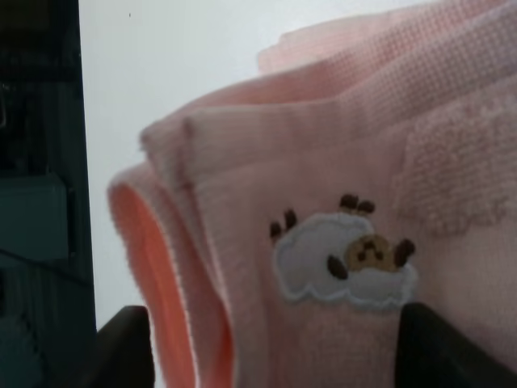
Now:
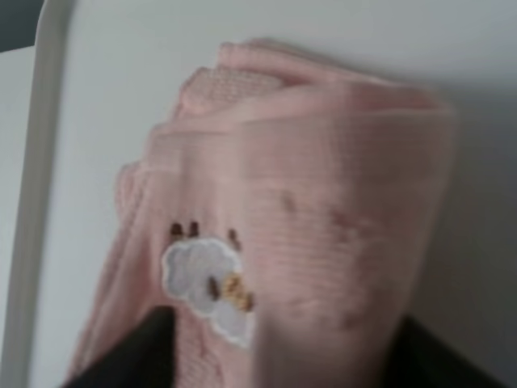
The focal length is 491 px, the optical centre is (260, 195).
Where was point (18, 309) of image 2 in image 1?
out of view
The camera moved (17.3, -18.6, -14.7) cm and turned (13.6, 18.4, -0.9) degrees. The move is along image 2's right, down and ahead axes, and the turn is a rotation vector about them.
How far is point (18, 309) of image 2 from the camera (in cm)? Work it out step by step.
In image 1: out of view, so can't triangulate
Depth ≈ 28.6 cm
